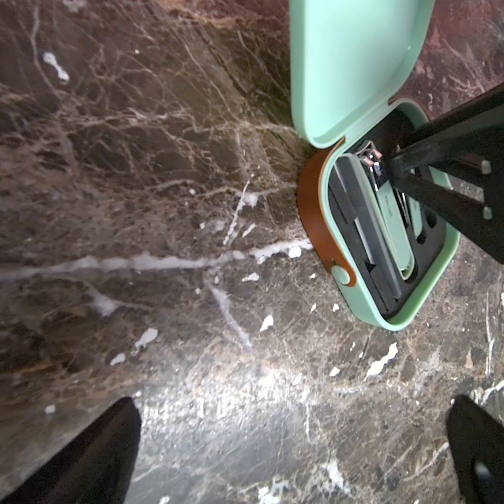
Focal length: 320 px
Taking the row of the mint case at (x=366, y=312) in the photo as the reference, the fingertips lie below it.
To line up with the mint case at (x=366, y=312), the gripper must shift right.
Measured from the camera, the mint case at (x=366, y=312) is 17 cm away.
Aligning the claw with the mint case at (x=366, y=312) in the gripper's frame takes 4 cm right and 2 cm down.
